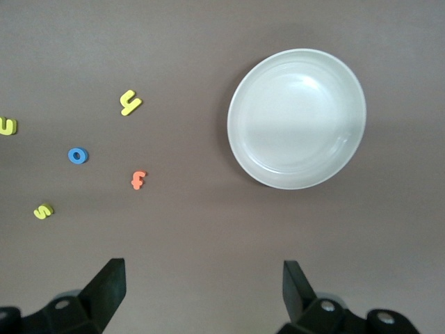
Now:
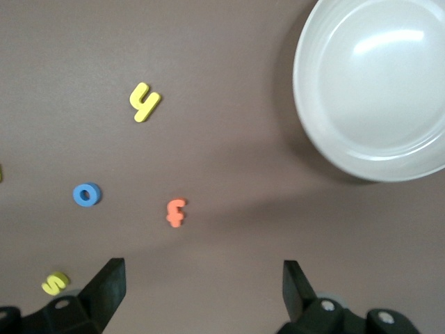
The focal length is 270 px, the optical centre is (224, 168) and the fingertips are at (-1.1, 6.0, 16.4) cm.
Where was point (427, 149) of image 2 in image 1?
[300, 174]
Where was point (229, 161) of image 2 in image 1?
[180, 154]
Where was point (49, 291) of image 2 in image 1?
[39, 216]
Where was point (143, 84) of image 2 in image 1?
[131, 91]
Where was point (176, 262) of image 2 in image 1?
[132, 212]
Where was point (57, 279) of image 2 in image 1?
[45, 208]
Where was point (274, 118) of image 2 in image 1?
[214, 133]
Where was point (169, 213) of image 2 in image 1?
[133, 179]
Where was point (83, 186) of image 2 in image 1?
[76, 149]
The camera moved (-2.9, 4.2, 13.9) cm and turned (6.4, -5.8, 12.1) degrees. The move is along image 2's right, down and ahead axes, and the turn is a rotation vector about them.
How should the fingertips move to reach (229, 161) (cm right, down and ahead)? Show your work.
Match in image 1: (180, 154)
Lens distortion: small
Without the rotation = (180, 154) rotated by (-6.4, 5.8, -12.1) degrees = (209, 191)
Disparity in y = 191 - 161 = 30 px
Pixels from centre = 191 - 168 = 23 px
Depth = (focal length * move down - pixels from centre * move ahead) / disparity = (270 * 4.2 - 23 * 13.9) / 30 = (1134 - 319.7) / 30 = 814.3 / 30 = 27.1 cm
Right of the camera = (x - centre x) * depth / focal length = (229 - 224) * 27.1 / 270 = 0.5 cm
Down from the camera = (y - centre y) * depth / focal length = (161 - 168) * 27.1 / 270 = -0.7 cm
Offset = (right, down, depth) - fingertips = (0.5, -0.7, 27.1) - (-1.1, 6.0, 16.4) = (1.6, -6.7, 10.7) cm
Between the fingers? no
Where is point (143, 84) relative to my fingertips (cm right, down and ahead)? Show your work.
Match in image 1: (131, 91)
Lens distortion: small
Without the rotation = (131, 91) rotated by (-6.4, 5.8, -12.1) degrees = (152, 142)
Disparity in y = 142 - 84 = 58 px
Pixels from centre = 142 - 168 = -26 px
Depth = (focal length * move down - pixels from centre * move ahead) / disparity = (270 * 4.2 - (-26) * 13.9) / 58 = (1134 - (-361.4)) / 58 = 1495.4 / 58 = 25.8 cm
Right of the camera = (x - centre x) * depth / focal length = (143 - 224) * 25.8 / 270 = -7.7 cm
Down from the camera = (y - centre y) * depth / focal length = (84 - 168) * 25.8 / 270 = -8.0 cm
Offset = (right, down, depth) - fingertips = (-7.7, -8.0, 25.8) - (-1.1, 6.0, 16.4) = (-6.6, -14.0, 9.4) cm
Between the fingers? no
